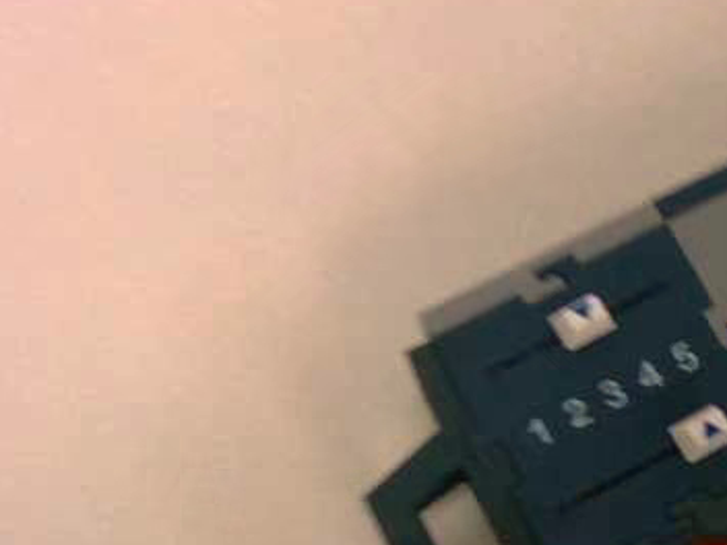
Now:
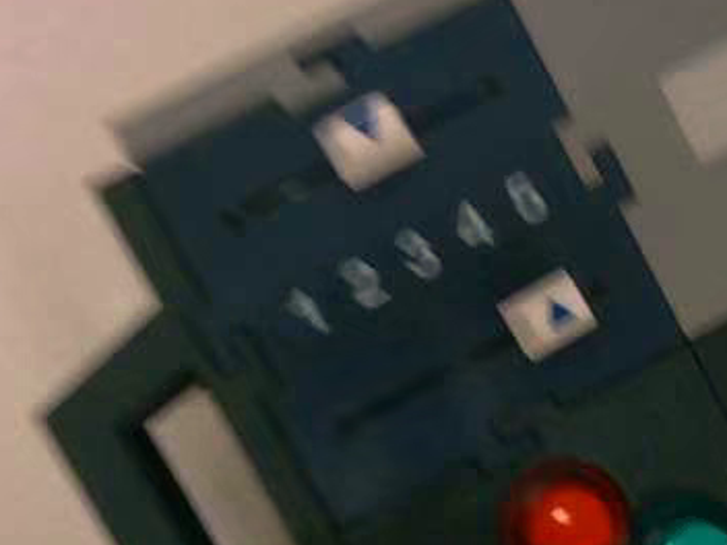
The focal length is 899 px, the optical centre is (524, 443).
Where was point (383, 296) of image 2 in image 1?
[589, 420]
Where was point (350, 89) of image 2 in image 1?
[570, 289]
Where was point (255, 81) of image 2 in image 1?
[507, 287]
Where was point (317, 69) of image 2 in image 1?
[547, 278]
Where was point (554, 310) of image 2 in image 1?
[708, 429]
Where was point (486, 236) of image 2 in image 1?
[658, 381]
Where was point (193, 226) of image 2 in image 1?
[467, 376]
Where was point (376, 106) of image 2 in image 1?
[588, 299]
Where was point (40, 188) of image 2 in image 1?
[333, 362]
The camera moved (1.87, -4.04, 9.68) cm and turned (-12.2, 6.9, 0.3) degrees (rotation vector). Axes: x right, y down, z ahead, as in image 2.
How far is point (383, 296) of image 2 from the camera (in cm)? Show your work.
Match in image 1: (589, 420)
Lens distortion: small
Without the rotation = (589, 420) rotated by (12.2, -6.9, -0.3) degrees = (480, 224)
Parallax in x = 480 - 383 = 97 px
Pixels from centre = 480 - 524 = -44 px
Depth = (focal length × move right - pixels from centre × move ahead) / parallax = (899 × 1.87 - (-44) × 9.68) / 97 = (1681.13 - (-425.92)) / 97 = 2107.05 / 97 = 21.7 cm
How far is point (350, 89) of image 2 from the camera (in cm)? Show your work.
Match in image 1: (570, 289)
Lens distortion: small
Without the rotation = (570, 289) rotated by (12.2, -6.9, -0.3) degrees = (459, 81)
Parallax in x = 459 - 350 = 109 px
Pixels from centre = 459 - 524 = -65 px
Depth = (focal length × move right - pixels from centre × move ahead) / parallax = (899 × 1.87 - (-65) × 9.68) / 109 = (1681.13 - (-629.2)) / 109 = 2310.33 / 109 = 21.2 cm
